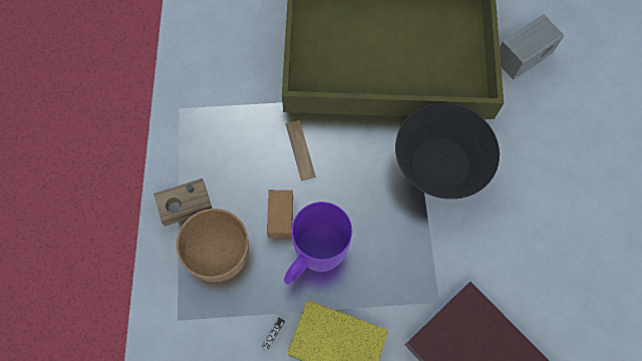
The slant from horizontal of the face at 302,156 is 0°.
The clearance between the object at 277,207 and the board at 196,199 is 78 mm.
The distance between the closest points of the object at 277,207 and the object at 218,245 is 26 mm.
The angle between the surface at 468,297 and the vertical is 90°.
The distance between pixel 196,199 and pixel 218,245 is 71 mm.
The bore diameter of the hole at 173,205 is 22 mm.
